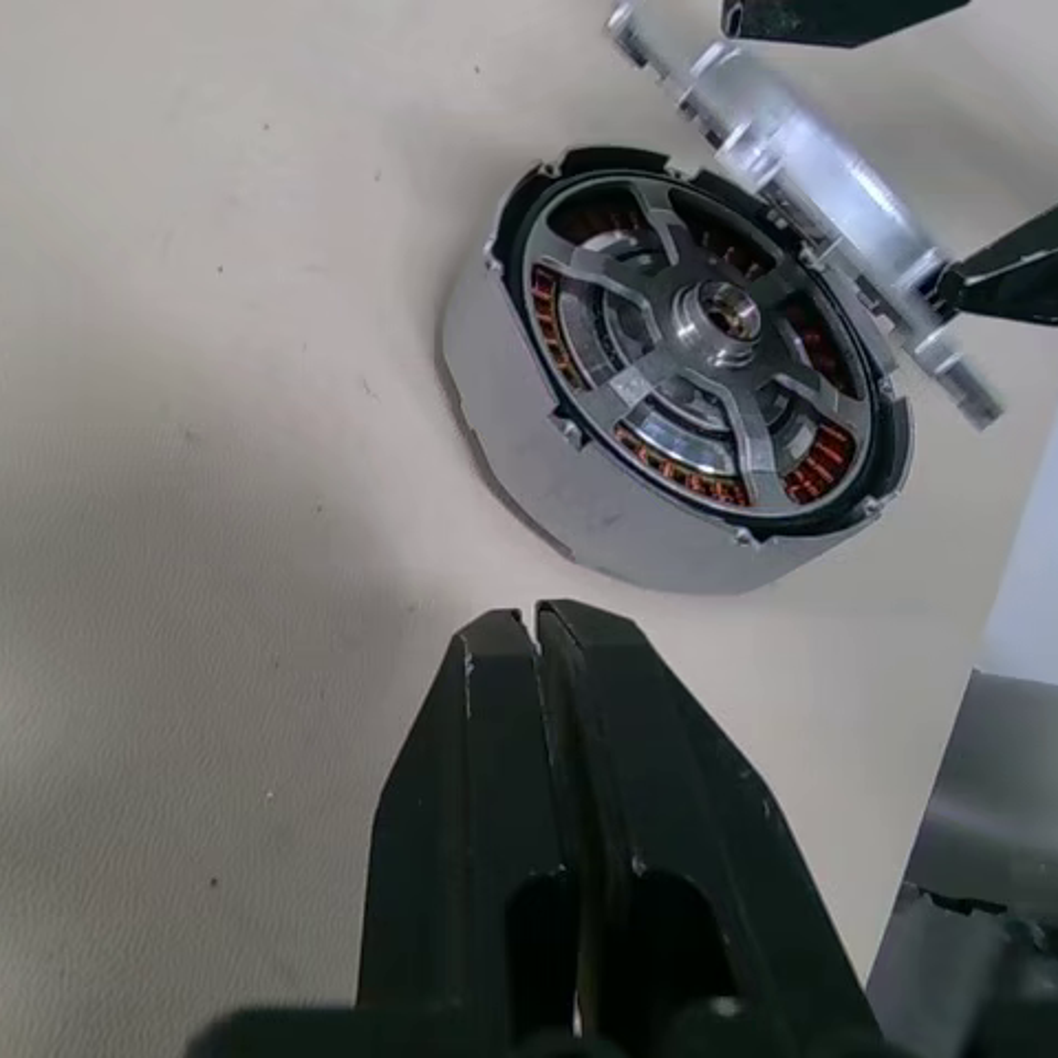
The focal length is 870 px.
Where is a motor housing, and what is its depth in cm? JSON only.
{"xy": [547, 466], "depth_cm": 14.4}
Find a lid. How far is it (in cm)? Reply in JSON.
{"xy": [803, 173], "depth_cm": 12.3}
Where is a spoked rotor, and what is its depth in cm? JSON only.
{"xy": [702, 327], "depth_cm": 15.5}
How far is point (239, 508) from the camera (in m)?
0.129
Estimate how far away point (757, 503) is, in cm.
14.5
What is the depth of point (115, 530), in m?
0.120
